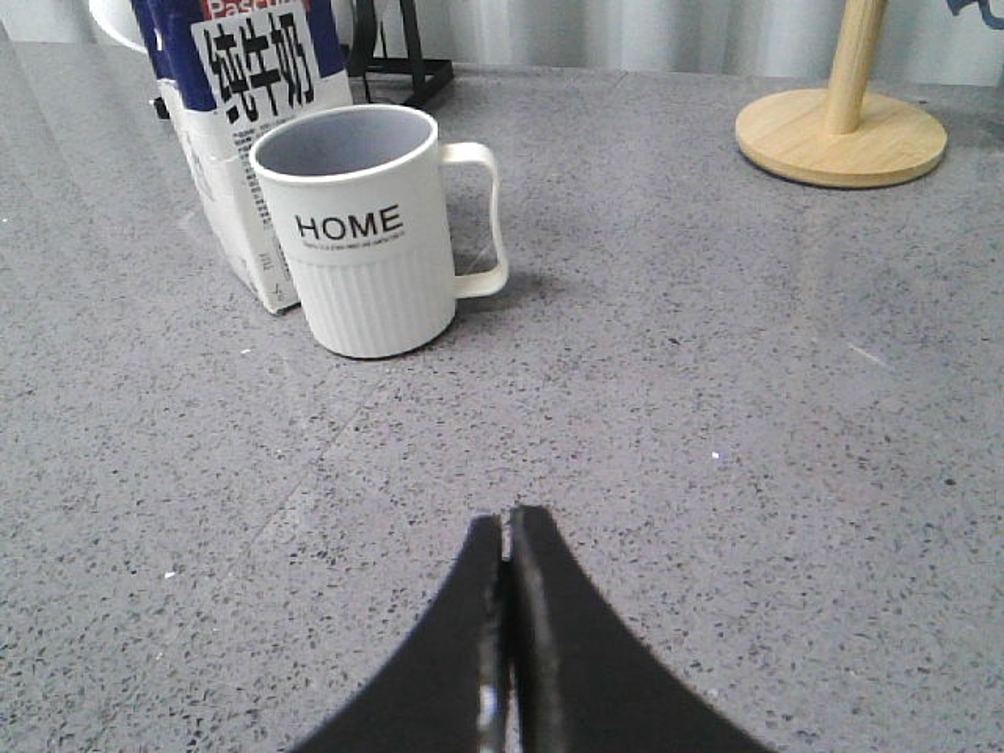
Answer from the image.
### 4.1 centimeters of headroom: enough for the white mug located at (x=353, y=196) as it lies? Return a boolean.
false

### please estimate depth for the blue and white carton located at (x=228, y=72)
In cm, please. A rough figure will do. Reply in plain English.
The distance between the camera and the blue and white carton located at (x=228, y=72) comes out to 33 centimeters.

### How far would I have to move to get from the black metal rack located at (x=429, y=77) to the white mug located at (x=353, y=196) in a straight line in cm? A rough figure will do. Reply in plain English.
The estimated distance from the white mug located at (x=353, y=196) to the black metal rack located at (x=429, y=77) is 39 centimeters.

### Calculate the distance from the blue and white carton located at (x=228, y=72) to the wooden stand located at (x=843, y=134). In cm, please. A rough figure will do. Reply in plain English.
The actual distance between the blue and white carton located at (x=228, y=72) and the wooden stand located at (x=843, y=134) is close to 36 centimeters.

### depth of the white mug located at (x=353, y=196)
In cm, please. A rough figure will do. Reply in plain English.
The camera is separated from the white mug located at (x=353, y=196) by 30 centimeters.

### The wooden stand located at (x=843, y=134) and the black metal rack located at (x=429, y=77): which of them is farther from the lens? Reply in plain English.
Of the wooden stand located at (x=843, y=134) and the black metal rack located at (x=429, y=77), the one sitting further away is the black metal rack.

